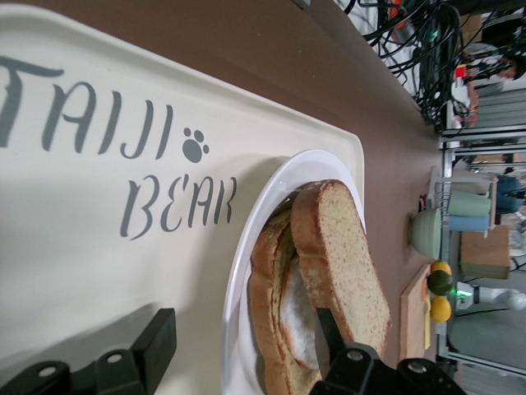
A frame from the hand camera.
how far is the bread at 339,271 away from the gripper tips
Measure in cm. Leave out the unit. 7.1
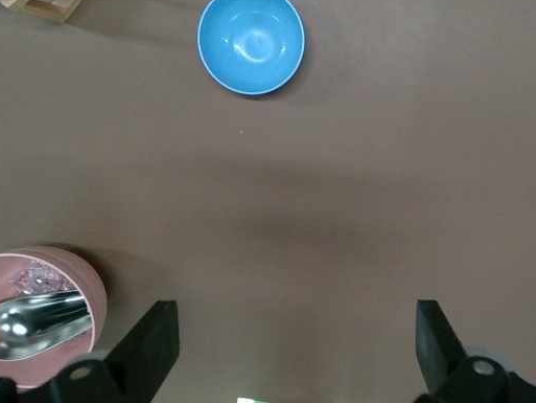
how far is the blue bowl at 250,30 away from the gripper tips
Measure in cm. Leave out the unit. 44.5
